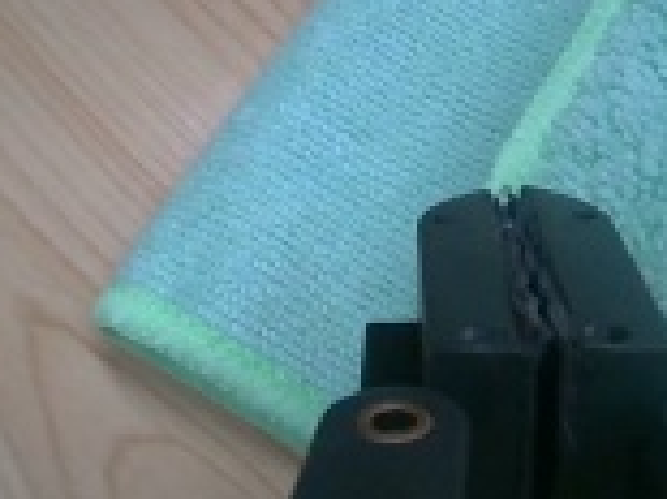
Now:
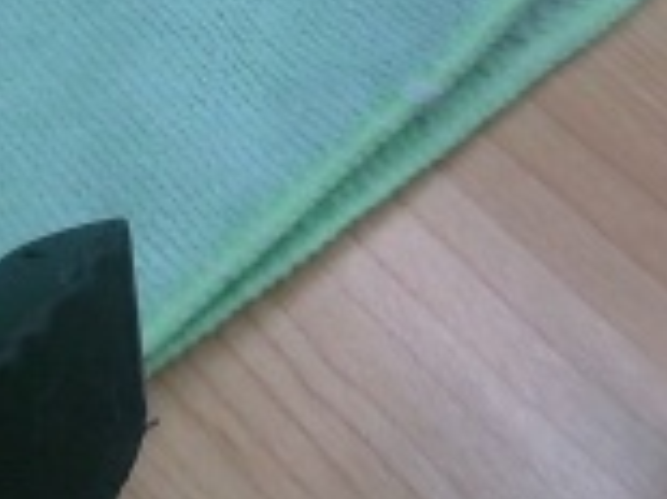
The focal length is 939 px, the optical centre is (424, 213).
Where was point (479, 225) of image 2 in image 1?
hidden
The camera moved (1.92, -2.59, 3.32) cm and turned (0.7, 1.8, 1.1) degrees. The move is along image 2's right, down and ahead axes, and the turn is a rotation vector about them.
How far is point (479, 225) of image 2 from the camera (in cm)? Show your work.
In image 1: hidden, so can't triangulate
Depth ≈ 15.0 cm
